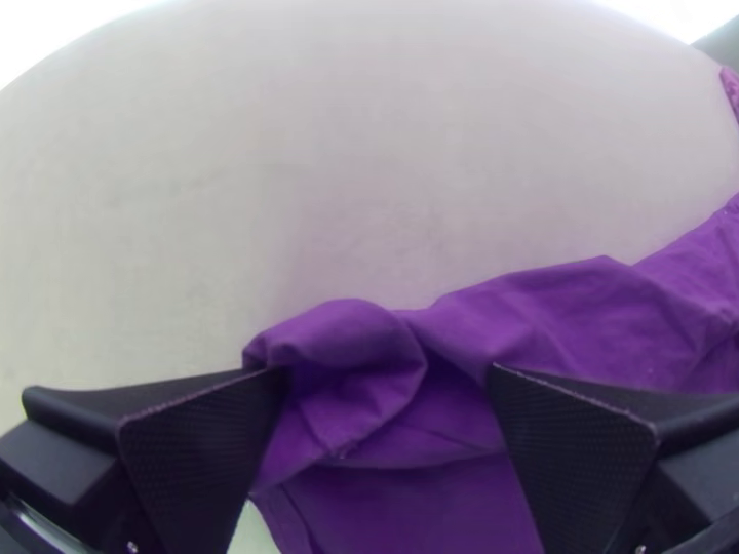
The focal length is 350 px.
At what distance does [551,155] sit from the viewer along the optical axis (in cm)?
16.8

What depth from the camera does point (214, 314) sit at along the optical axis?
5.03 inches

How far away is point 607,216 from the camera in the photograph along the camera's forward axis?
171 millimetres

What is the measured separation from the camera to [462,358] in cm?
11.5

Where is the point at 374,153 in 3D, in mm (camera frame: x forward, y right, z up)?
(148, 2, 54)

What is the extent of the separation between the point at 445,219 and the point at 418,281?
0.101 ft

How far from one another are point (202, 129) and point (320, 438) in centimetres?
13.4

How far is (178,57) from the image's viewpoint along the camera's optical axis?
0.14 metres

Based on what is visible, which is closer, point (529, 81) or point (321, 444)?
point (321, 444)

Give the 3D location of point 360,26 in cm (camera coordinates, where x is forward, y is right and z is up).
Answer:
(15.6, -0.6, 13.6)

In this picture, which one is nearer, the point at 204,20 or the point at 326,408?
the point at 326,408

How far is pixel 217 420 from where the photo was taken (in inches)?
2.72

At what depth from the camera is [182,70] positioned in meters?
0.14

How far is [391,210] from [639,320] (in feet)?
0.43

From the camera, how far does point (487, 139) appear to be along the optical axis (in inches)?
6.31

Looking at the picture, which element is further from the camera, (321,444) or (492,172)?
(492,172)

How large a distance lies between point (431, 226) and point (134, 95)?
0.525 ft
